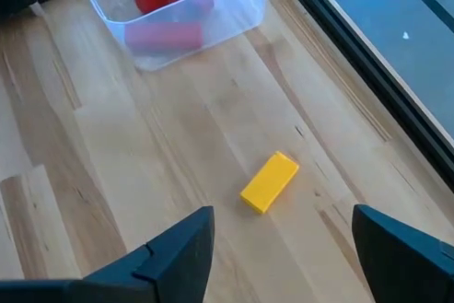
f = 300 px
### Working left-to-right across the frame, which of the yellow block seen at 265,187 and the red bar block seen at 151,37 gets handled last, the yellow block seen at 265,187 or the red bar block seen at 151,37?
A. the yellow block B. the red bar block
A

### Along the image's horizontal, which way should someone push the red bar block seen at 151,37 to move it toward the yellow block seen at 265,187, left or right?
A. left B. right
B

